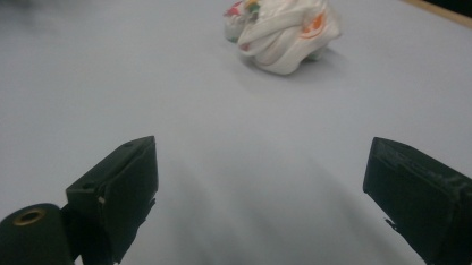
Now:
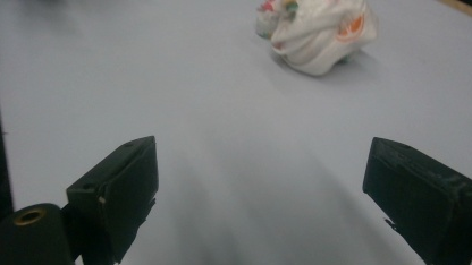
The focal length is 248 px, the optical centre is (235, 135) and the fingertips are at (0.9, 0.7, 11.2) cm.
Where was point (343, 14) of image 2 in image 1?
[304, 12]
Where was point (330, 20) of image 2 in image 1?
[292, 19]
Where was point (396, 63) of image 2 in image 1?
[363, 59]
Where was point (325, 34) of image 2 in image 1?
[288, 33]
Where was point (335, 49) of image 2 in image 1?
[300, 47]
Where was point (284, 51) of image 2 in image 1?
[250, 52]
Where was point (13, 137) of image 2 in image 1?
out of view
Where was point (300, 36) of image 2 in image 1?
[264, 36]
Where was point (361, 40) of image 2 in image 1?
[324, 37]
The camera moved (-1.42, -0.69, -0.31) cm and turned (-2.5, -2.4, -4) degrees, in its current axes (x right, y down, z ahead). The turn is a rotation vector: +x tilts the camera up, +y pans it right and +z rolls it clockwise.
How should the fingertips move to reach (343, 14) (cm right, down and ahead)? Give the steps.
Same point in image 1: (304, 12)
Lens distortion: small
Without the rotation = (304, 12) rotated by (2.5, 2.4, 4) degrees = (326, 2)
Shift in x = 326 − 343 = -17 px
Pixels from centre = 326 − 235 = 91 px
Depth = (focal length × move right − pixels from centre × move ahead) / shift = (248 × (-1.42) − 91 × (-0.31)) / (-17) = (-352.16 − (-28.21)) / (-17) = -323.95 / (-17) = 19.1 cm
Right of the camera ≈ 8.4 cm
Down from the camera ≈ -9.5 cm
Offset = (right, down, depth) − fingertips = (8.4, -9.5, 19.1) − (0.9, 0.7, 11.2) = (7.5, -10.2, 7.9) cm
Between the fingers? no
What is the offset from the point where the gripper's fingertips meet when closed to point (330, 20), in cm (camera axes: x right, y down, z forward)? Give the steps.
Same point in image 1: (292, 19)
Lens distortion: small
Without the rotation = (292, 19) rotated by (2.5, 2.4, 4) degrees = (313, 9)
Shift in x = 313 − 330 = -17 px
Pixels from centre = 313 − 235 = 78 px
Depth = (focal length × move right − pixels from centre × move ahead) / shift = (248 × (-1.42) − 78 × (-0.31)) / (-17) = (-352.16 − (-24.18)) / (-17) = -327.98 / (-17) = 19.3 cm
Right of the camera = (x − centre x) × depth / focal length = (330 − 235) × 19.3 / 248 = 7.4 cm
Down from the camera = (y − centre y) × depth / focal length = (20 − 135) × 19.3 / 248 = -8.9 cm
Offset = (right, down, depth) − fingertips = (7.4, -8.9, 19.3) − (0.9, 0.7, 11.2) = (6.5, -9.6, 8.1) cm
Between the fingers? no
